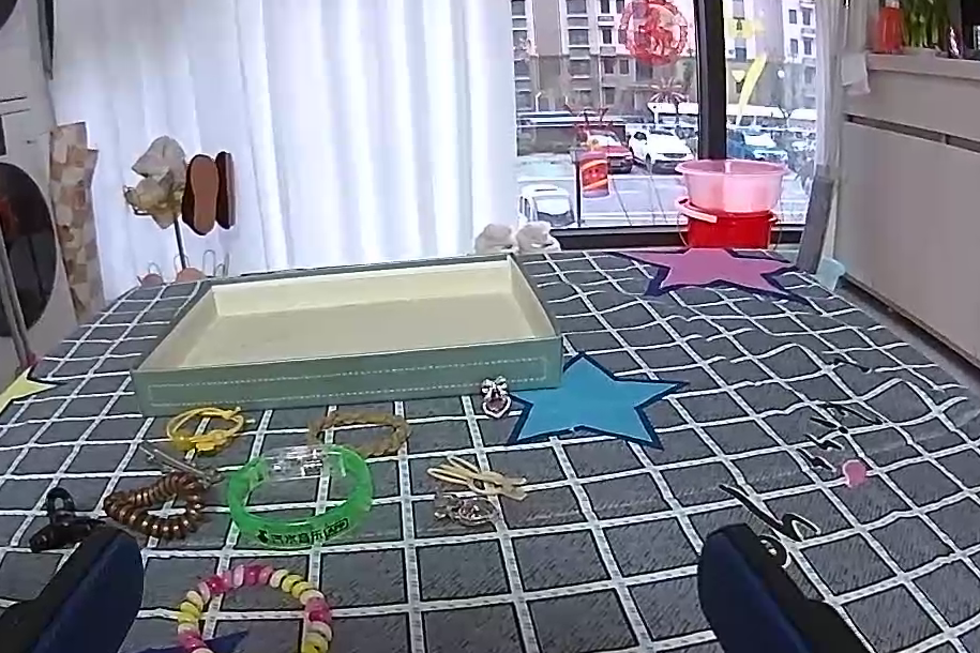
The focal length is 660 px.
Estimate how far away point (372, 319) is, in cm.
56.3
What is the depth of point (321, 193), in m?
2.10
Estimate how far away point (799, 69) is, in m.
2.00
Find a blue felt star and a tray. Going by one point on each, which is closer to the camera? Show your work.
Blue felt star: at (598, 404), depth: about 40.4 cm
Tray: at (467, 312), depth: about 56.6 cm
Compare the depths: 40.4 < 56.6
Closer to the camera: blue felt star
